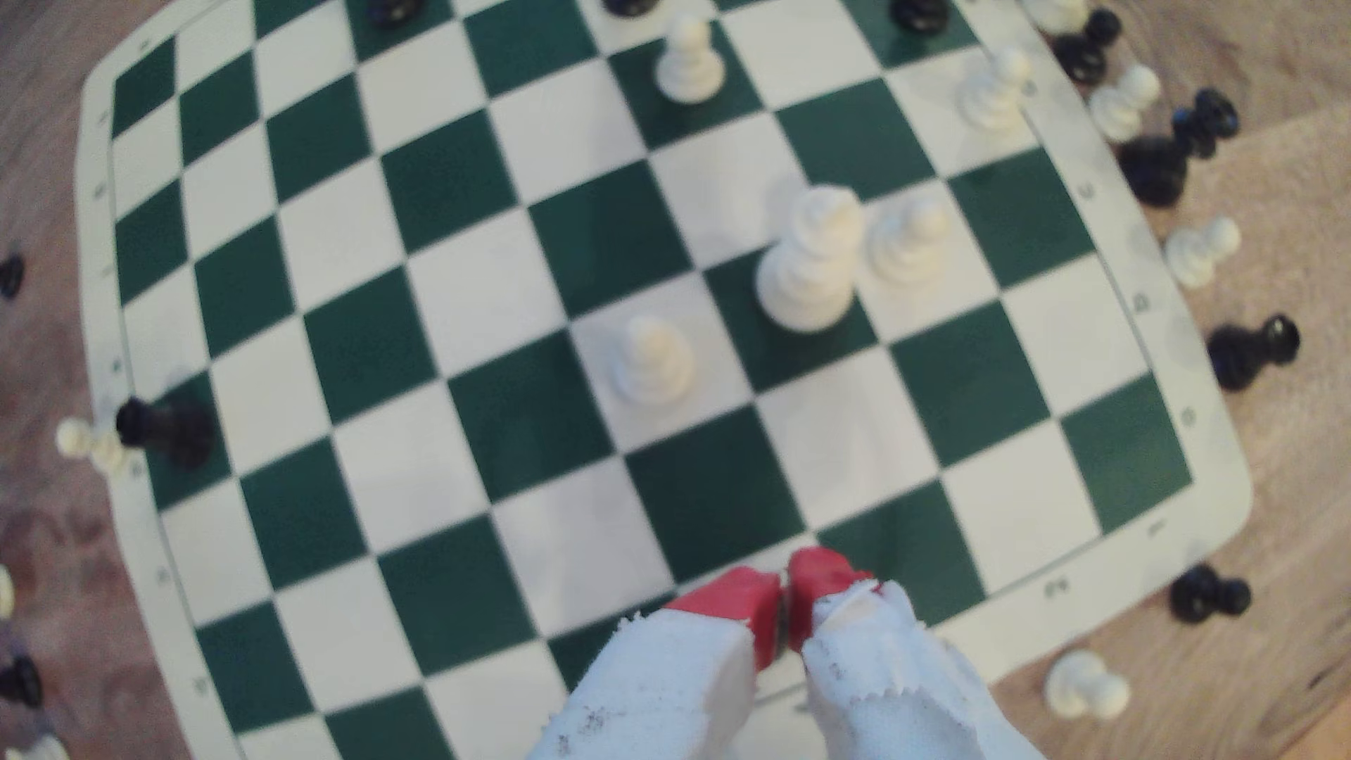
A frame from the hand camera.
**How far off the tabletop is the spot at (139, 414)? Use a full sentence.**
The spot at (139, 414) is 3.4 cm above the tabletop.

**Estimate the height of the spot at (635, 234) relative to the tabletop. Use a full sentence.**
Measured up from the tabletop, the spot at (635, 234) is at 0.0 cm.

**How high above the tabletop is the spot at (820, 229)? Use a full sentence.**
The spot at (820, 229) is 3.5 cm above the tabletop.

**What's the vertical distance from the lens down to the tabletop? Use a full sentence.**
The lens's height over the tabletop is 22.2 cm.

